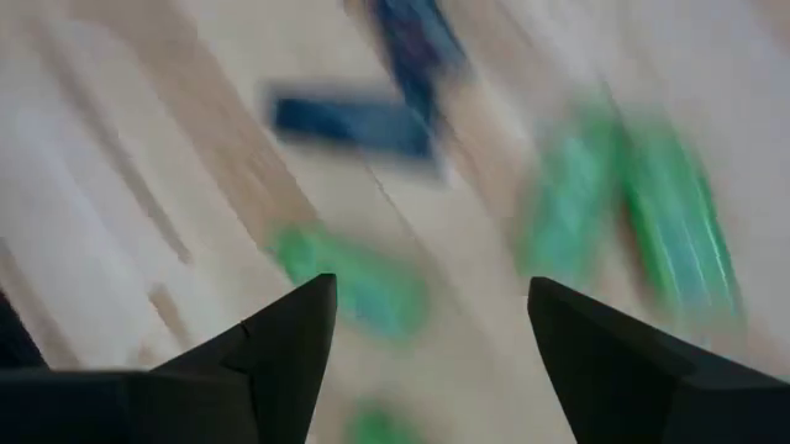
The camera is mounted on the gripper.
Estimate how far from the lens the green bottle at 681,244 is. -> Roughly 19.5 cm from the viewpoint.
real length of the green bottle at 681,244? -> Around 11.2 cm long.
